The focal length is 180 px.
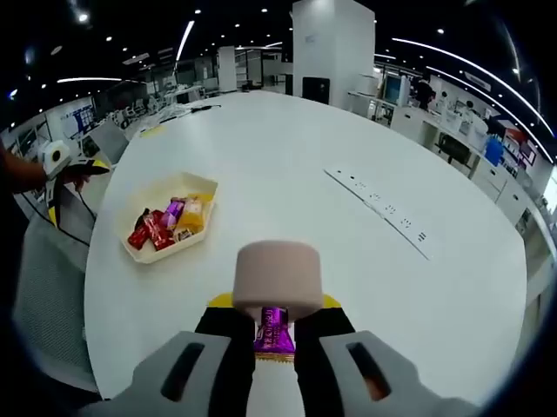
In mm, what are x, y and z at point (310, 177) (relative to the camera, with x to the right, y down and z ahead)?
(74, -72, 389)

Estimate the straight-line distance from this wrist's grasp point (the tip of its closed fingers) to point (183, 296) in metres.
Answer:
0.163

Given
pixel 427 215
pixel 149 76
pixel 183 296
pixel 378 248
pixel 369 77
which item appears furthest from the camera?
pixel 149 76

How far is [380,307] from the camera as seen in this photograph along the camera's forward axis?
18.4 cm

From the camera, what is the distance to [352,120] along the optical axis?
29.93 inches

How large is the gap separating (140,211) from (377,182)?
523 mm

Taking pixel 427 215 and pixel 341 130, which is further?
pixel 341 130

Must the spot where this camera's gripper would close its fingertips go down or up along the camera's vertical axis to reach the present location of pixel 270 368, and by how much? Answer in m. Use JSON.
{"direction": "down", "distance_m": 0.113}

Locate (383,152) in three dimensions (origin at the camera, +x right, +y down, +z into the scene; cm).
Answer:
(34.9, -19.1, 50.6)

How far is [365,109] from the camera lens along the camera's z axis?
2.610 meters

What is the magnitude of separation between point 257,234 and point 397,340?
0.255 meters

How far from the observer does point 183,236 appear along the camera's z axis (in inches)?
10.09

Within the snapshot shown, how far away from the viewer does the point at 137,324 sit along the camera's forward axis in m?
0.159

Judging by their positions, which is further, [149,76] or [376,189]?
[149,76]

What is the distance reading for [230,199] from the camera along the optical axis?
13.36 inches

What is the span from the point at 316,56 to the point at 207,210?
3153 mm

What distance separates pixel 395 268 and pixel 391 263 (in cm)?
1.1

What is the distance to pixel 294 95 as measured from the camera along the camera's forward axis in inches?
115.32

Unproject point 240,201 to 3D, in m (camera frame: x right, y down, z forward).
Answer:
(-0.066, -0.018, 0.336)

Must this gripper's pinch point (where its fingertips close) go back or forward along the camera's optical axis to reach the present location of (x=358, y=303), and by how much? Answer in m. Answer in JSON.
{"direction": "forward", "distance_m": 0.065}

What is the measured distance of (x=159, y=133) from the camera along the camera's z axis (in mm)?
729

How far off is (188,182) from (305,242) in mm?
269

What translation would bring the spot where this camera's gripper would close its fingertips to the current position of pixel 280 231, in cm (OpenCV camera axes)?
(-0.4, -2.3, 15.5)

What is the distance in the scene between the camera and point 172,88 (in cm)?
457.5

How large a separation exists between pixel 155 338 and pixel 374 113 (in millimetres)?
3747

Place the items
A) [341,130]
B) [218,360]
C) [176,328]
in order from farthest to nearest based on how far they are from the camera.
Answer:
[341,130], [176,328], [218,360]

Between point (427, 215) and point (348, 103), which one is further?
point (348, 103)
